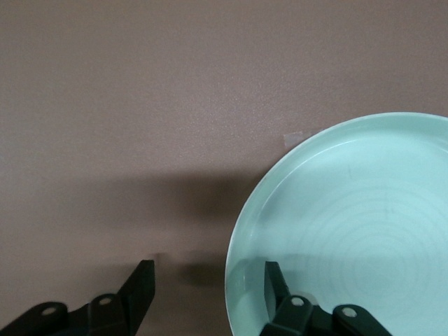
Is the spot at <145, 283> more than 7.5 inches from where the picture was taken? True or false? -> false
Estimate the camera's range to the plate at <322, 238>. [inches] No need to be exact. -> 6 inches
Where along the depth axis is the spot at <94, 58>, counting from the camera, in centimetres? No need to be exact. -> 16 centimetres
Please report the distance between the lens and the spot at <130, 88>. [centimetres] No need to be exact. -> 16 centimetres
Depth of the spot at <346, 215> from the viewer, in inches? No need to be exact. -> 6 inches
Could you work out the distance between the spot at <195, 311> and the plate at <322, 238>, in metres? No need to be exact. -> 0.09 metres
